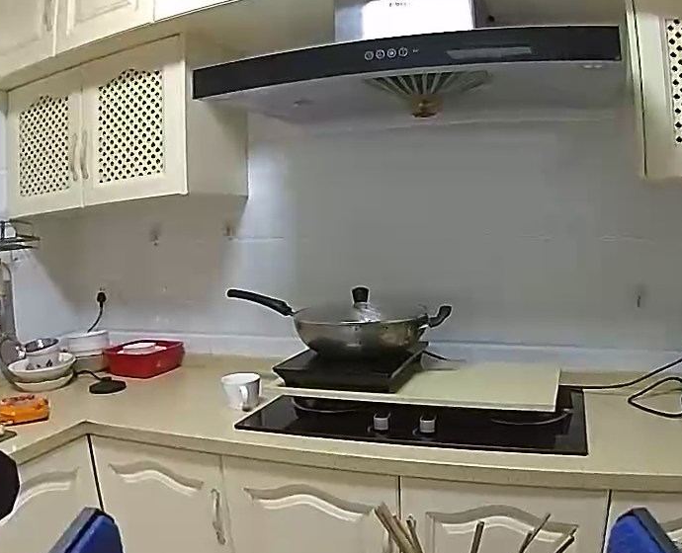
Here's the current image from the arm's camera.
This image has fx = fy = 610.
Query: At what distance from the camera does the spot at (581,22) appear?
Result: Around 1.32 m.
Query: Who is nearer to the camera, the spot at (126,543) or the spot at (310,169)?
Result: The spot at (126,543).
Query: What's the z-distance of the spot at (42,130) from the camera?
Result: Around 1.66 m.
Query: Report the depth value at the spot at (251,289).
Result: Around 1.80 m.
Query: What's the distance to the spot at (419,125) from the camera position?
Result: Around 1.58 m.
